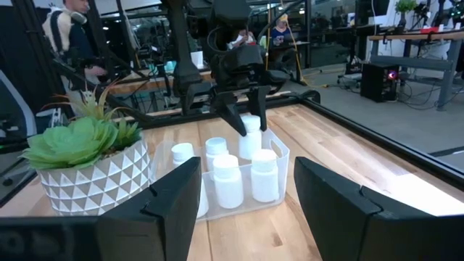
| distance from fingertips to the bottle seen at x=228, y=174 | 20.5 centimeters |
